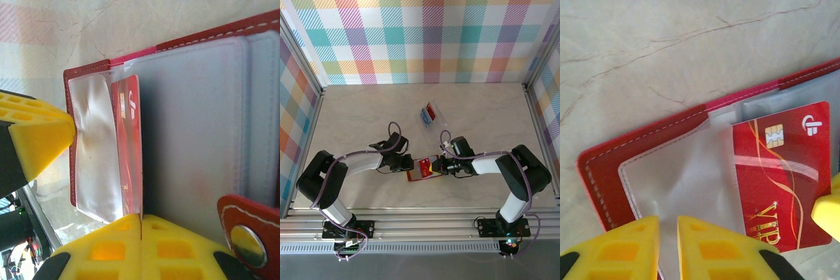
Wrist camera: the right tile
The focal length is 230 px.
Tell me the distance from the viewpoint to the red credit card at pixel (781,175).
114 mm
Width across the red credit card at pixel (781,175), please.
48 mm
